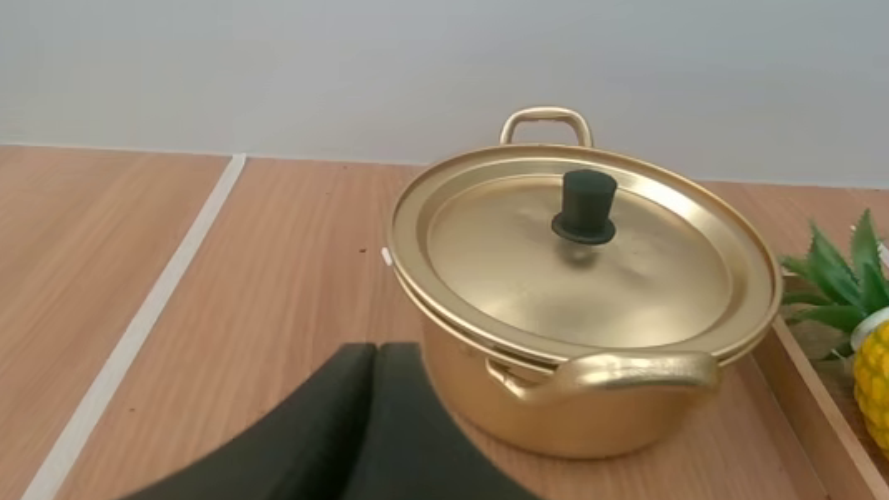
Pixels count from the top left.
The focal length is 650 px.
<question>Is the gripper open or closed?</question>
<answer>It looks closed</answer>
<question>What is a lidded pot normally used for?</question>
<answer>It is normally used for cooking food such as soup or noodles.</answer>
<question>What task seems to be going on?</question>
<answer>Possibly handling cookware on a table</answer>
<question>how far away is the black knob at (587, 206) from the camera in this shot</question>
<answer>Estimated at 274 mm.</answer>
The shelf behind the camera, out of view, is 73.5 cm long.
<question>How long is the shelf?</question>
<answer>73.5 cm</answer>
